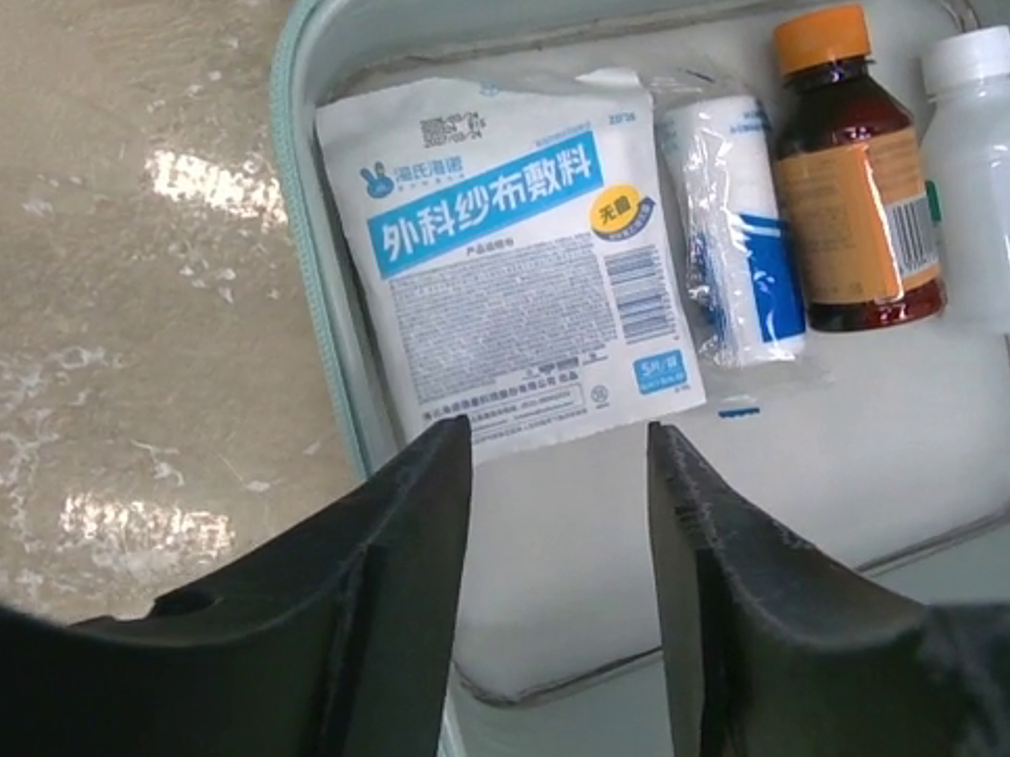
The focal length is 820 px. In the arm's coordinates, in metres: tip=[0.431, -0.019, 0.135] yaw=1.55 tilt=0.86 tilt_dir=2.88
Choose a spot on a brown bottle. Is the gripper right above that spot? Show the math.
Brown bottle: at (846, 151)
Spot straight below the gripper: (486, 382)
Gap right in the image ≈ 0.104 m
Gap up in the image ≈ 0.068 m
Image right, in the arm's axes = (cos(yaw), sin(yaw)) = (cos(1.55), sin(1.55)) = (0.021, 1.000)
Image up, in the arm's axes = (-sin(yaw), cos(yaw)) = (-1.000, 0.021)
Move = gap right × image right + gap up × image up = 0.104 × (0.021, 1.000) + 0.068 × (-1.000, 0.021) = (-0.066, 0.105) m
Goal = tip + move = (0.431, -0.019) + (-0.066, 0.105) = (0.365, 0.086) m
Length of the move = √((-0.066)² + 0.105²) = 0.124 m
Lined up (within 0.02 m)? 0.124 ≥ 0.02, so no
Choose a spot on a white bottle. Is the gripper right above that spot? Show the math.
White bottle: at (990, 149)
Spot straight below the gripper: (486, 382)
Gap right in the image ≈ 0.159 m
Gap up in the image ≈ 0.072 m
Image right, in the arm's axes = (cos(yaw), sin(yaw)) = (cos(1.55), sin(1.55)) = (0.021, 1.000)
Image up, in the arm's axes = (-sin(yaw), cos(yaw)) = (-1.000, 0.021)
Move = gap right × image right + gap up × image up = 0.159 × (0.021, 1.000) + 0.072 × (-1.000, 0.021) = (-0.069, 0.161) m
Goal = tip + move = (0.431, -0.019) + (-0.069, 0.161) = (0.362, 0.142) m
Length of the move = √((-0.069)² + 0.161²) = 0.175 m
Lined up (within 0.02 m)? 0.175 ≥ 0.02, so no
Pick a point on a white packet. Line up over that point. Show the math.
White packet: at (501, 213)
Spot straight below the gripper: (486, 382)
Gap right in the image ≈ 0.005 m
Gap up in the image ≈ 0.049 m
Image right, in the arm's axes = (cos(yaw), sin(yaw)) = (cos(1.55), sin(1.55)) = (0.021, 1.000)
Image up, in the arm's axes = (-sin(yaw), cos(yaw)) = (-1.000, 0.021)
Move = gap right × image right + gap up × image up = 0.005 × (0.021, 1.000) + 0.049 × (-1.000, 0.021) = (-0.049, 0.006) m
Goal = tip + move = (0.431, -0.019) + (-0.049, 0.006) = (0.382, -0.013) m
Length of the move = √((-0.049)² + 0.006²) = 0.049 m
Already lined up (within 0.02 m)? 0.049 ≥ 0.02, so no
